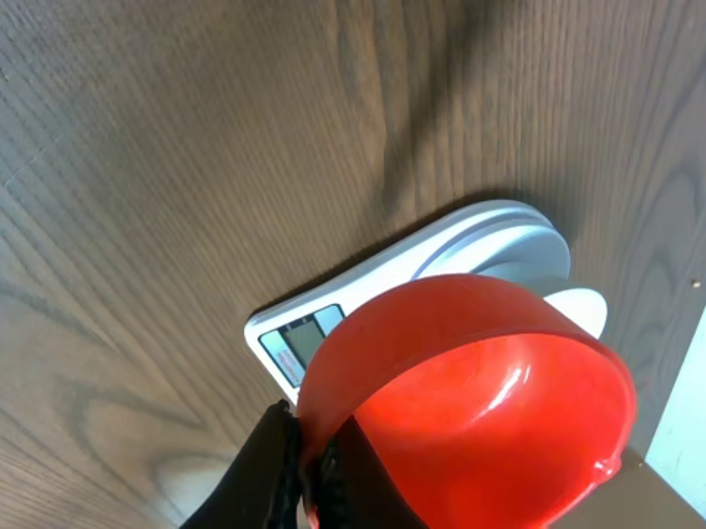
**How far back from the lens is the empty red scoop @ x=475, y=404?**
13.1cm

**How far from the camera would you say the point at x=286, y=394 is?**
34.0cm

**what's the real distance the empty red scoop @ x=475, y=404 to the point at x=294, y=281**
18.1cm

